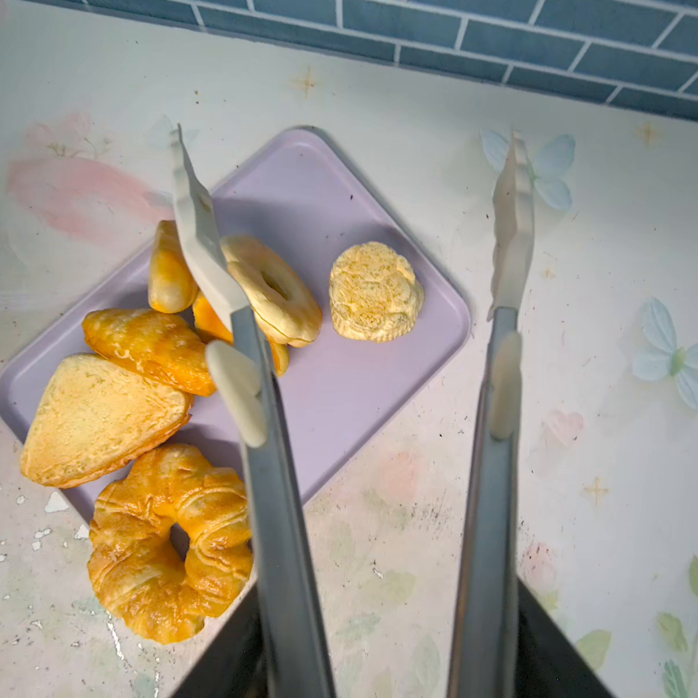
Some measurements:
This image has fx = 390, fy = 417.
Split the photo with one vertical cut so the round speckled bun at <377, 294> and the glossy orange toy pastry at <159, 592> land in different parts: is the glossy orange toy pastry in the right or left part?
left
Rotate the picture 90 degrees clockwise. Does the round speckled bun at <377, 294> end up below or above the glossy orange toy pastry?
below
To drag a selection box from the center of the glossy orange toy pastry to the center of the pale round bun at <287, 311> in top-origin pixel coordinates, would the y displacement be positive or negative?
negative
